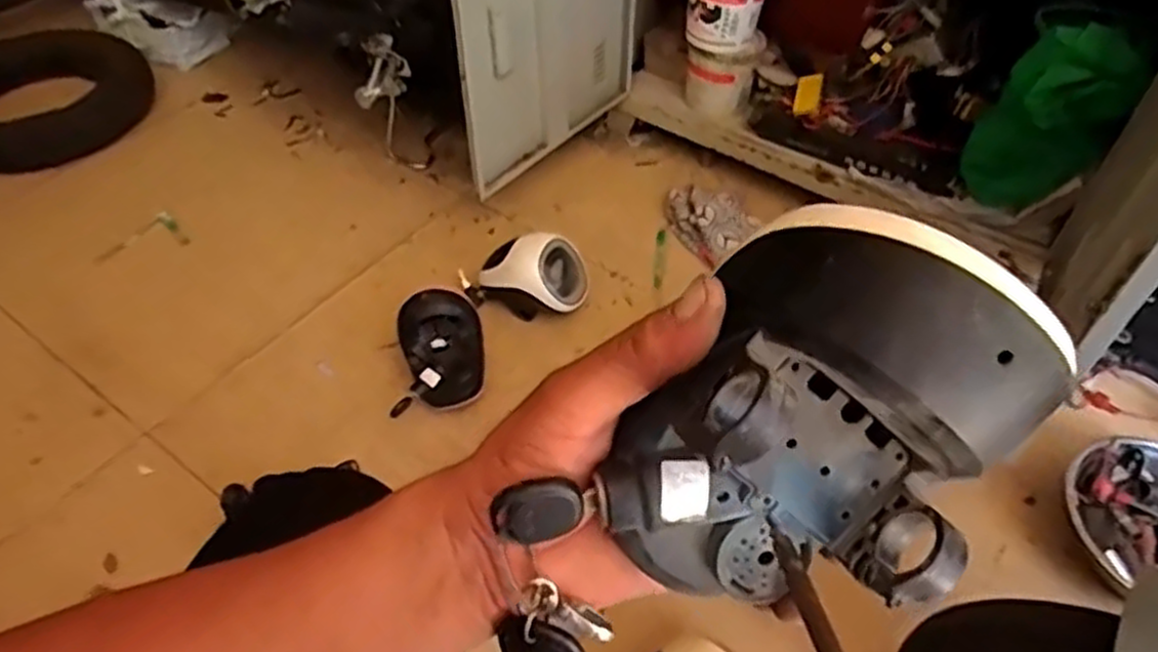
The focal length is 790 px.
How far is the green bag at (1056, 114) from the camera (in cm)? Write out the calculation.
Endpoints: (1117, 25), (992, 207)
Real size: about 28.4 cm
Size in pixels = sqrt((1117 - 992)^2 + (207 - 25)^2) = 221 px
Distance = focal length * real size / size in pixels = 790 * 28.4 / 221 = 101.5 cm
